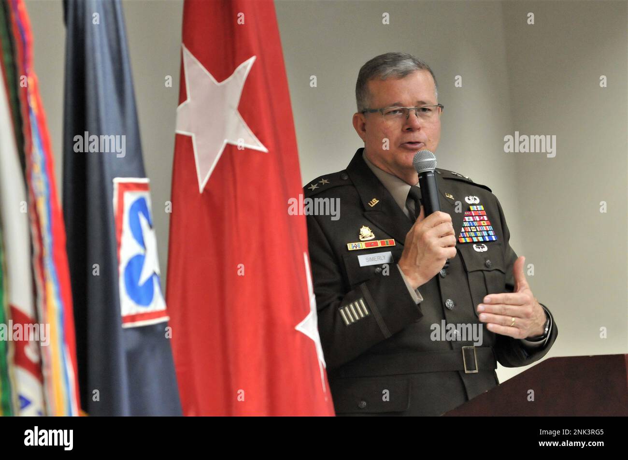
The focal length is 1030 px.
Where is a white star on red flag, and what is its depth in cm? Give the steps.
Location: (213, 114)
Opposite edges: (184, 44), (201, 192)
Apparent span = √((201 − 184)² + (192 − 44)²) = 149 px
Actual span ≈ 23.7 cm
Distance from the camera = focal length × actual span ÷ apparent span = 1030 × 23.7 ÷ 149 = 163.8 cm
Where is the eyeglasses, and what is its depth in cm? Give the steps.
Location: (406, 113)
Opposite edges: (361, 112), (442, 112)
Apparent span = 442 − 361 = 81 px
Actual span ≈ 16.5 cm
Distance from the camera = focal length × actual span ÷ apparent span = 1030 × 16.5 ÷ 81 = 209.8 cm
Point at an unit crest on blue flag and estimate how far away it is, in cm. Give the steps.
Location: (137, 254)
Opposite edges: (129, 179), (144, 324)
Apparent span = √((144 − 129)² + (324 − 179)²) = 146 px
Actual span ≈ 21.8 cm
Distance from the camera = focal length × actual span ÷ apparent span = 1030 × 21.8 ÷ 146 = 153.8 cm
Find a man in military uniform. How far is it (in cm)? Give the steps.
Location: (409, 264)
Opposite edges: (379, 58), (439, 412)
Apparent span = √((439 − 379)² + (412 − 58)²) = 359 px
Actual span ≈ 69.6 cm
Distance from the camera = focal length × actual span ÷ apparent span = 1030 × 69.6 ÷ 359 = 199.7 cm
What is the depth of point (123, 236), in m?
1.519
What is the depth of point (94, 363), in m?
1.504
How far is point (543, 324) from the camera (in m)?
1.984
